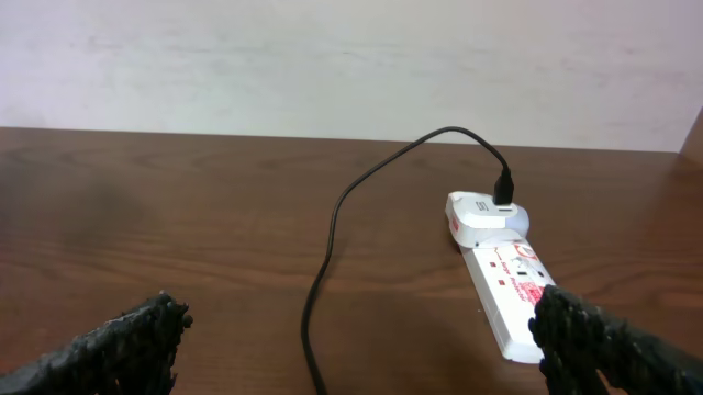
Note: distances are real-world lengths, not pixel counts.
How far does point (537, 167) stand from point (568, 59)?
0.577 feet

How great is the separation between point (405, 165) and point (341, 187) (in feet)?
0.389

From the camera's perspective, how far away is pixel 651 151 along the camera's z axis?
59.7 cm

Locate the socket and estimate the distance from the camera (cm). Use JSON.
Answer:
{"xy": [511, 291], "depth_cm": 29.3}

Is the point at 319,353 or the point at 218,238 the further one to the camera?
the point at 218,238

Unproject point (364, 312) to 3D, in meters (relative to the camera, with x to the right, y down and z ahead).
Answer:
(0.013, 0.098, 0.300)

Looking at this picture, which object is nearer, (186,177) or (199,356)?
(199,356)

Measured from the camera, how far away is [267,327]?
28.5 centimetres

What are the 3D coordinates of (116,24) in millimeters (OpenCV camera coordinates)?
(-346, -257, 528)

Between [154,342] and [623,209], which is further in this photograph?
[623,209]

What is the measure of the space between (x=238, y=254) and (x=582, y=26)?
575 millimetres

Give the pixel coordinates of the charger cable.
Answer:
(328, 252)

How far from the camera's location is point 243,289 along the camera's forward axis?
31.8 cm

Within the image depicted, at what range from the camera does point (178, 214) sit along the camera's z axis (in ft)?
1.361

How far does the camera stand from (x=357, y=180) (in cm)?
47.8

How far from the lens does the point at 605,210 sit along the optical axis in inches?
17.46

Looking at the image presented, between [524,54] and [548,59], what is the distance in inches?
1.60

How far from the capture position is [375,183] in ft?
1.590

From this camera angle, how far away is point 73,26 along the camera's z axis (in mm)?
530
